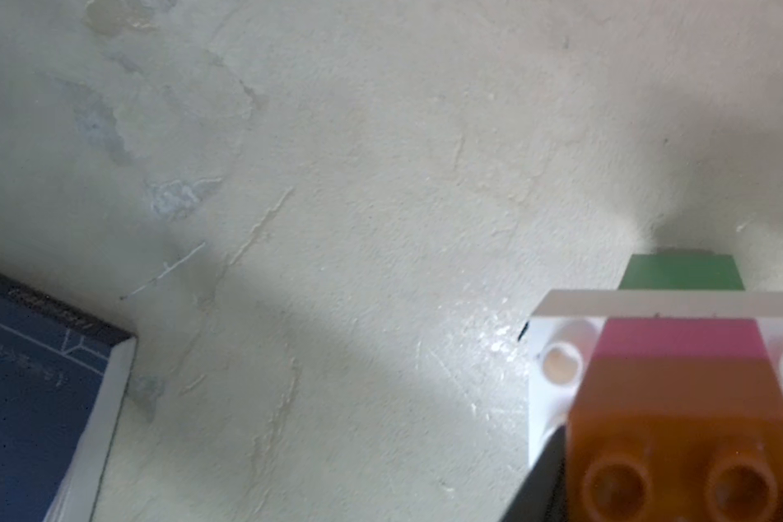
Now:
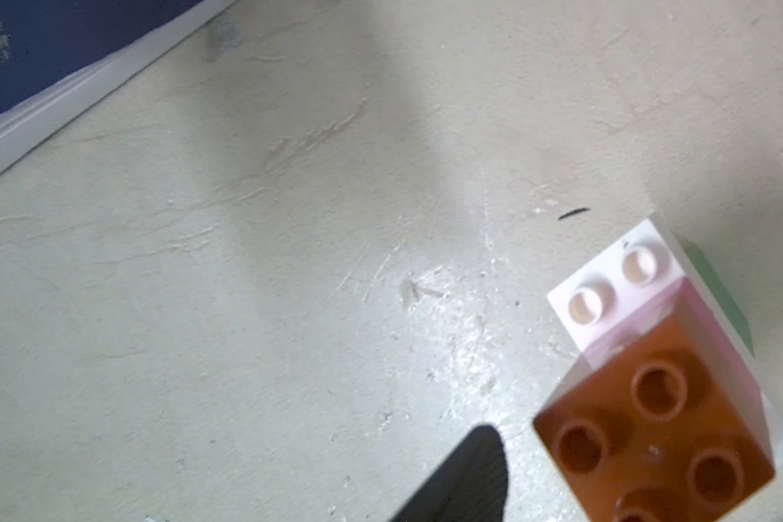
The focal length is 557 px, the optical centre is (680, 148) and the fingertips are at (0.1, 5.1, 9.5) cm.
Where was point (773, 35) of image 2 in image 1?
[590, 44]
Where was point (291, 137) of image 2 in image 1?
[259, 434]
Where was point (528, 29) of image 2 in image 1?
[382, 198]
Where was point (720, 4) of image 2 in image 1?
[525, 51]
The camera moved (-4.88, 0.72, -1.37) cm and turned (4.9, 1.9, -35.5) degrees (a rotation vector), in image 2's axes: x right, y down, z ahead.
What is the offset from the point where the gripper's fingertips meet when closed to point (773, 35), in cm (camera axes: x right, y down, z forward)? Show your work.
In image 1: (590, 44)
Lens distortion: small
Without the rotation = (590, 44) rotated by (-4.9, -1.9, 35.5) degrees = (636, 52)
Parallax in x = 636 − 773 = -137 px
Pixels from centre = 636 − 680 = -44 px
Depth = (focal length × move right − pixels from centre × move ahead) / parallax = (557 × (-4.88) − (-44) × (-1.37)) / (-137) = (-2718.16 − 60.28) / (-137) = -2778.44 / (-137) = 20.3 cm
Right of the camera ≈ 3.4 cm
Down from the camera ≈ -3.8 cm
From the fingertips = (right, down, depth) − fingertips = (3.4, -3.8, 20.3) − (0.1, 5.1, 9.5) = (3.3, -8.9, 10.8) cm
Between the fingers? no
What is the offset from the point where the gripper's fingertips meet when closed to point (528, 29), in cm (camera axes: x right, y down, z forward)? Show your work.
In image 1: (382, 198)
Lens distortion: small
Without the rotation = (382, 198) rotated by (-4.9, -1.9, 35.5) degrees = (372, 53)
Parallax in x = 372 − 528 = -156 px
Pixels from centre = 372 − 680 = -308 px
Depth = (focal length × move right − pixels from centre × move ahead) / parallax = (557 × (-4.88) − (-308) × (-1.37)) / (-156) = (-2718.16 − 421.96) / (-156) = -3140.12 / (-156) = 20.1 cm
Right of the camera ≈ -5.5 cm
Down from the camera ≈ -4.0 cm
From the fingertips = (right, down, depth) − fingertips = (-5.5, -4.0, 20.1) − (0.1, 5.1, 9.5) = (-5.6, -9.1, 10.6) cm
Between the fingers? no
